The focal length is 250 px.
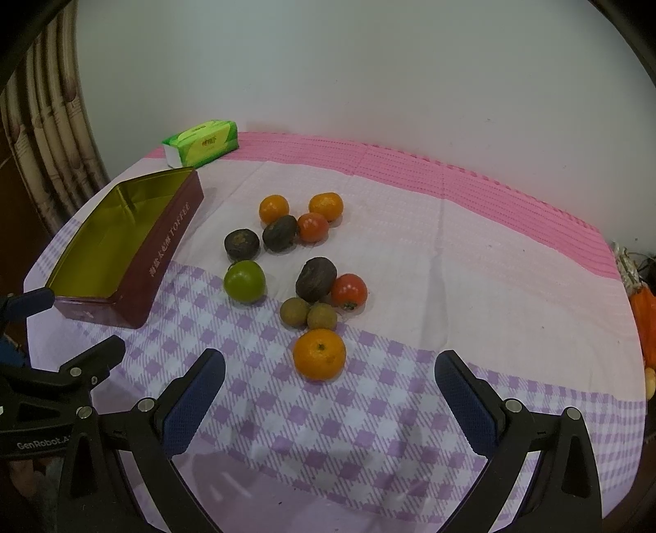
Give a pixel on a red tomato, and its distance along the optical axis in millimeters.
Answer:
[348,290], 202 millimeters

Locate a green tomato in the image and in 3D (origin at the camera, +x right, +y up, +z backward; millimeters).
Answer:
[244,281], at (-70, -3, -201)

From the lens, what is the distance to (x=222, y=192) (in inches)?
13.31

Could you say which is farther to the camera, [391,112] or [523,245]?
[391,112]

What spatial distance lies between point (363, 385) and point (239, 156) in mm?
439

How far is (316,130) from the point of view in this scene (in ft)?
1.535

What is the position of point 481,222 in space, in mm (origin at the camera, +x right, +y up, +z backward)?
(220, 81, -312)

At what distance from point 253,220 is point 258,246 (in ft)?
0.184

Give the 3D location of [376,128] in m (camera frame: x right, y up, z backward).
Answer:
(0.092, 0.292, -0.426)

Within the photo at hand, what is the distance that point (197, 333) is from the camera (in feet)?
0.646

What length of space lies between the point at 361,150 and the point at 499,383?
0.430m

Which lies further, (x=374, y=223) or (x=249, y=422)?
(x=374, y=223)

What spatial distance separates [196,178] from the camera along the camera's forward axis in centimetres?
30.2

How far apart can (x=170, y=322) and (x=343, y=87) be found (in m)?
0.476

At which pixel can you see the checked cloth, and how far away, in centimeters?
(410,409), 16.4 centimeters

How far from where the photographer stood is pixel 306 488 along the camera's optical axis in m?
0.127

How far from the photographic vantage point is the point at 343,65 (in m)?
0.346

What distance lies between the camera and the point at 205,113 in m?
0.493

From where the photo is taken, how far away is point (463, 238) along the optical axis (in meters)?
0.287

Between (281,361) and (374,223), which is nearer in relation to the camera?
(281,361)
